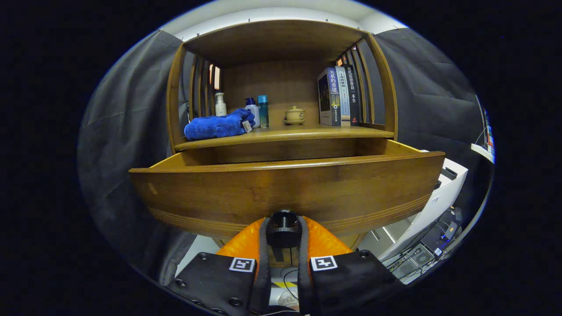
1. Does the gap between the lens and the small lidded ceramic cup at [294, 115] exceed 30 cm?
Yes.
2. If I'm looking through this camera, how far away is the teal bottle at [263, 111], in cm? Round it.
53
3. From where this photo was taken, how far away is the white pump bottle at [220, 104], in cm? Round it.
49
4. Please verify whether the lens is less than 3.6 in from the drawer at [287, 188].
No.
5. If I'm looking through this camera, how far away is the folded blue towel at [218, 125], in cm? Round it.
31
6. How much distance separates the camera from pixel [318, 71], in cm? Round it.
53
